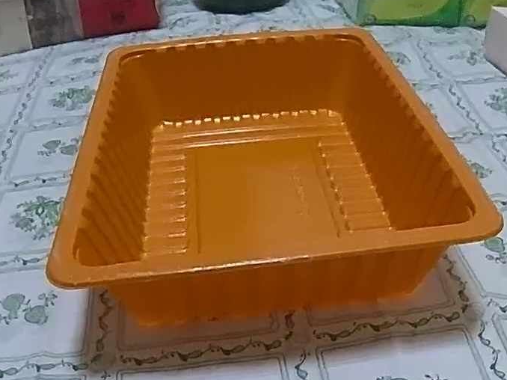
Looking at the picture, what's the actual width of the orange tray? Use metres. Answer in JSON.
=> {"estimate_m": 0.206}
